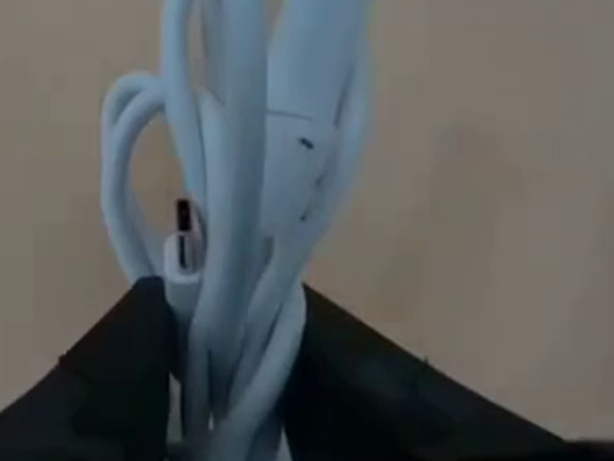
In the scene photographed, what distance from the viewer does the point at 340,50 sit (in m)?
0.100

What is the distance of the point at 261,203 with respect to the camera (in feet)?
0.307

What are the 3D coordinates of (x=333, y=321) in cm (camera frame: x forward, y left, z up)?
(9.2, -0.3, -1.2)

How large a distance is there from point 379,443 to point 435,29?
0.108 meters

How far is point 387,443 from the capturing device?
0.067 meters

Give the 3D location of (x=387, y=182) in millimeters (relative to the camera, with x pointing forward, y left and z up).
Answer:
(155, -17, 11)

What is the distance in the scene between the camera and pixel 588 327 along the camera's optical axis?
0.168 meters

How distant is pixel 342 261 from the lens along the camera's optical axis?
15.6 centimetres

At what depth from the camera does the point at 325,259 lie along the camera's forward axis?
15.5 cm

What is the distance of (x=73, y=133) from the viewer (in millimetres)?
141

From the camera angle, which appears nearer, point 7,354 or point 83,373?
point 83,373

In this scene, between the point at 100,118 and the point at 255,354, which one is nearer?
the point at 255,354

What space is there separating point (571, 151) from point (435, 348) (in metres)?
0.053

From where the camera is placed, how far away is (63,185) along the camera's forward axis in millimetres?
142

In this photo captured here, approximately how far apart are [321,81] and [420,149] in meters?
0.060

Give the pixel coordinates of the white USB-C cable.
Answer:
[259, 137]

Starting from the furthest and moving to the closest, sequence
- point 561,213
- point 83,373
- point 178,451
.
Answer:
point 561,213, point 178,451, point 83,373
